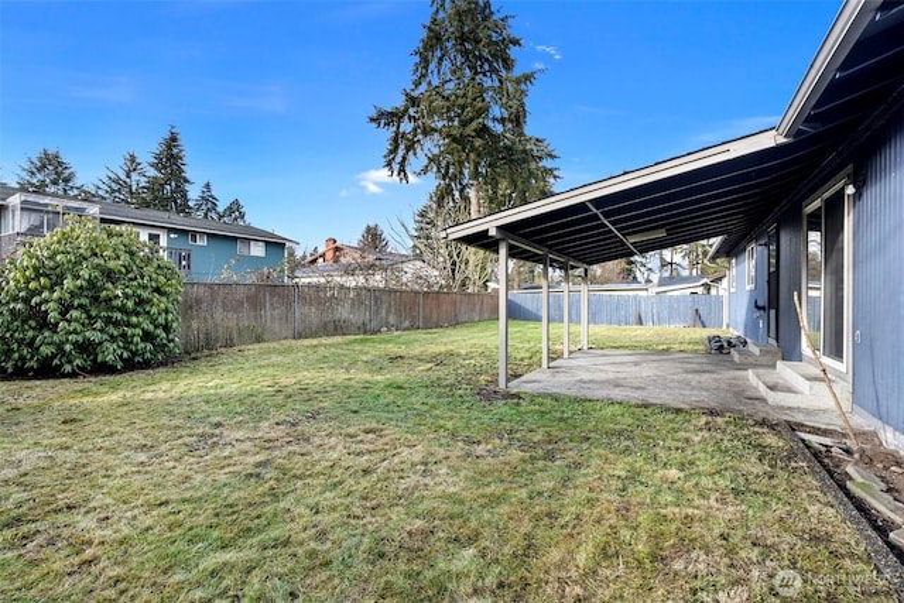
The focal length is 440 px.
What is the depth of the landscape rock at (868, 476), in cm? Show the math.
Edges: (845, 467), (886, 489)
Real size ≈ 29.3 cm
Size in the image = √((886 − 845)² + (489 − 467)²) = 47 px
Distance from the camera = focal length × real size / size in the image = 440 × 29.3 / 47 = 274.3 cm
